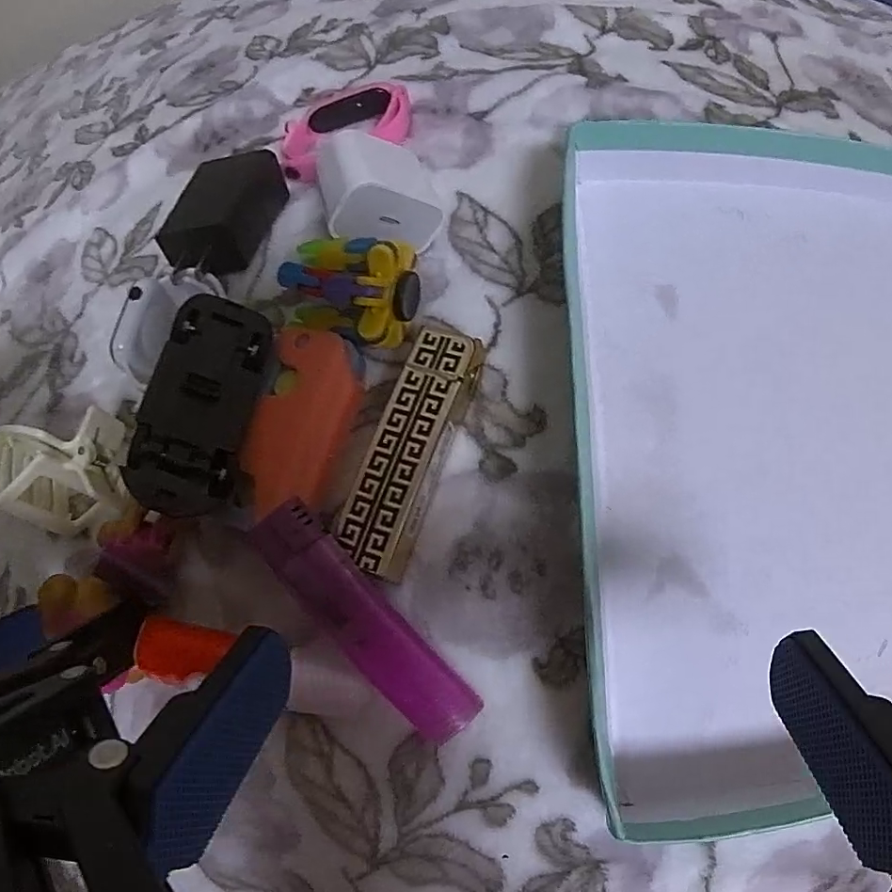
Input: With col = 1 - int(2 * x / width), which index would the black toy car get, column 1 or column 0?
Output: column 1
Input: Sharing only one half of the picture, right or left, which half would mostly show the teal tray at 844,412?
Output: right
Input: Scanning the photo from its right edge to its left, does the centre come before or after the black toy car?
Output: before
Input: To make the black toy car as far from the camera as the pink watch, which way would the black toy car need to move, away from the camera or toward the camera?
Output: away from the camera
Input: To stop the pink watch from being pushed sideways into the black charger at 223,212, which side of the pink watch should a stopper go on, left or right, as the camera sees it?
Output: left
